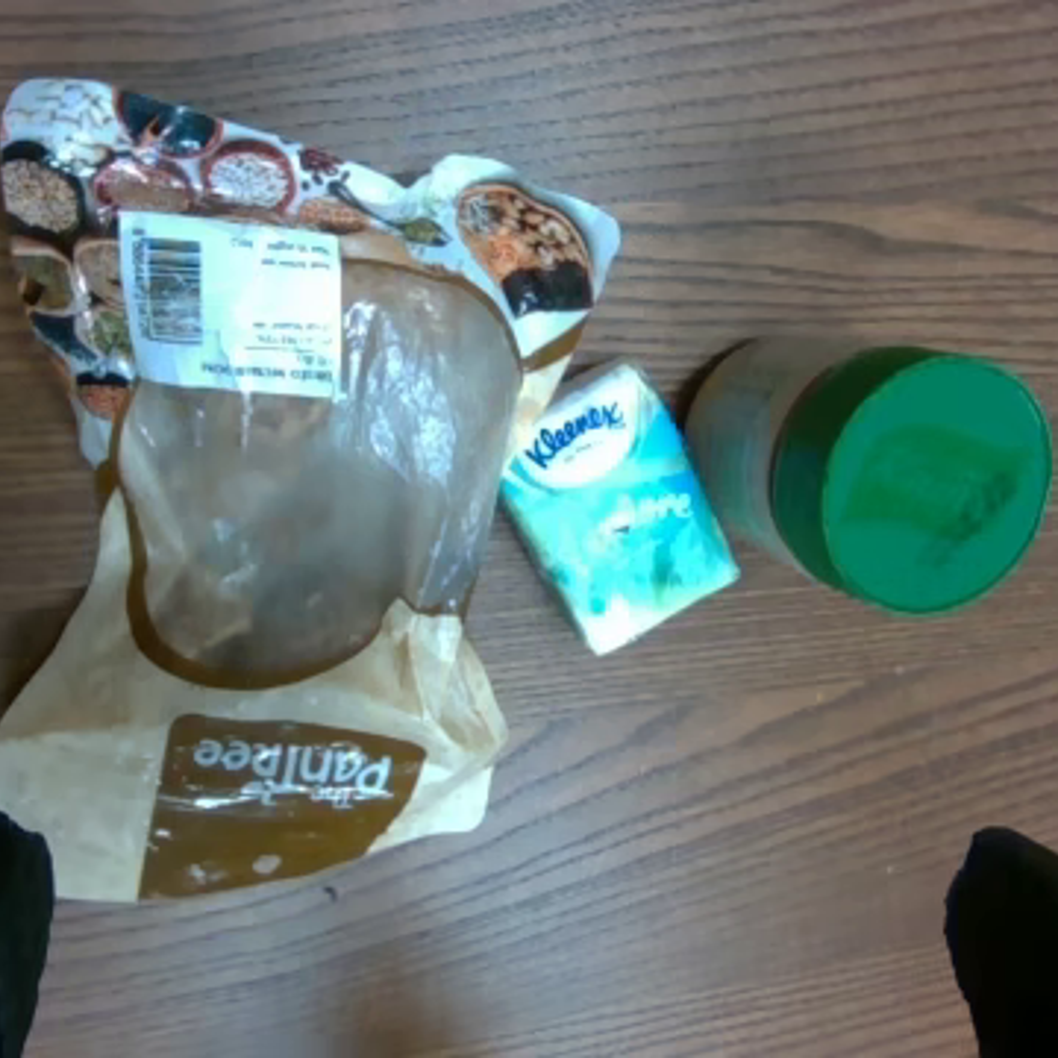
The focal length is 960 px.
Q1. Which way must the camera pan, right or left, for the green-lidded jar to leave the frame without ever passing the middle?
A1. Left

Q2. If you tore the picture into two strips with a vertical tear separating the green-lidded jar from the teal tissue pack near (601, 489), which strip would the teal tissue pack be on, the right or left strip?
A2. Left

